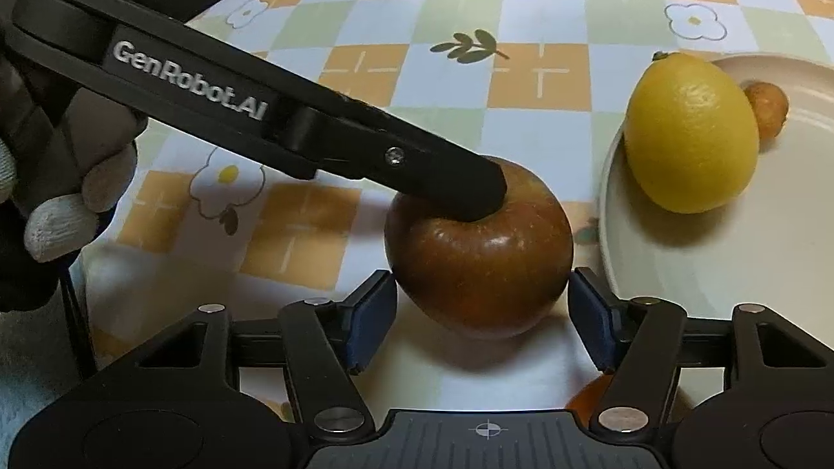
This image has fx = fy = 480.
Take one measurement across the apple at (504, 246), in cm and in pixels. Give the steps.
Real size ≈ 5.0 cm
Edge pixels: (400, 286), (568, 222)
Apparent size = √((568 − 400)² + (286 − 222)²) = 180 px
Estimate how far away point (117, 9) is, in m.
0.068
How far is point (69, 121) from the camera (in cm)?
10.5
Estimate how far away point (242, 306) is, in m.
0.200
